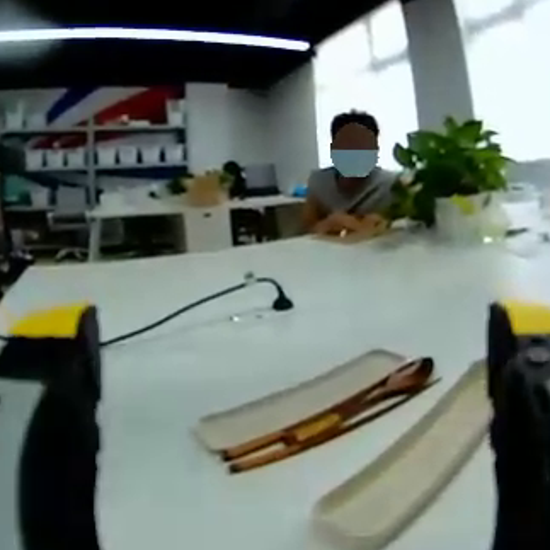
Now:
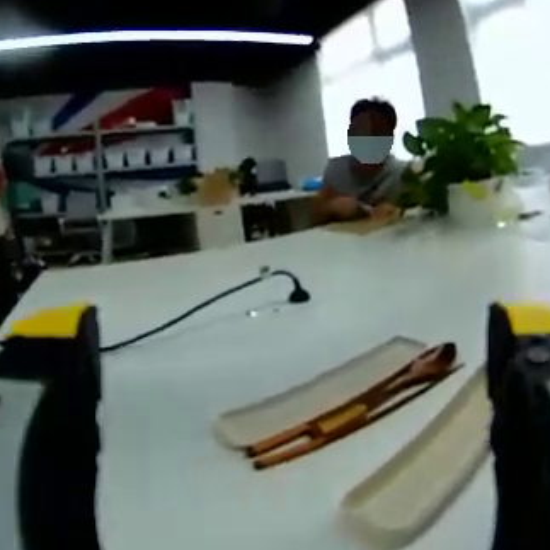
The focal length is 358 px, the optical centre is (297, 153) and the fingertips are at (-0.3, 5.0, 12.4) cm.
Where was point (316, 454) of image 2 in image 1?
[290, 460]
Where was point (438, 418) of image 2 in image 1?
[414, 428]
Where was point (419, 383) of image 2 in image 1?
[396, 396]
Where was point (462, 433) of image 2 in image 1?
[438, 443]
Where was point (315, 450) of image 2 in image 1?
[290, 456]
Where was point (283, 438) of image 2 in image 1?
[259, 443]
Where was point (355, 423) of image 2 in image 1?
[329, 432]
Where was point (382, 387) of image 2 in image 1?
[359, 398]
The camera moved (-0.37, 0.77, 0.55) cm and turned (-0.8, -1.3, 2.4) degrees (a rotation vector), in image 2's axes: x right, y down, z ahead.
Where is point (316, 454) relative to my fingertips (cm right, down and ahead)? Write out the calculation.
Same point in image 1: (290, 460)
Lens distortion: too large to triangulate
Depth ≈ 20.6 cm
Right of the camera ≈ 1.5 cm
Down from the camera ≈ 23.7 cm
Offset = (right, down, depth) − fingertips = (1.5, 23.7, 20.6) − (-0.3, 5.0, 12.4) = (1.8, 18.7, 8.2) cm
Between the fingers? no
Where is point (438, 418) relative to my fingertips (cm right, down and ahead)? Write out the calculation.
Same point in image 1: (414, 428)
Lens distortion: too large to triangulate
Depth ≈ 21.5 cm
Right of the camera ≈ 11.6 cm
Down from the camera ≈ 21.7 cm
Offset = (right, down, depth) − fingertips = (11.6, 21.7, 21.5) − (-0.3, 5.0, 12.4) = (11.9, 16.7, 9.1) cm
Between the fingers? no
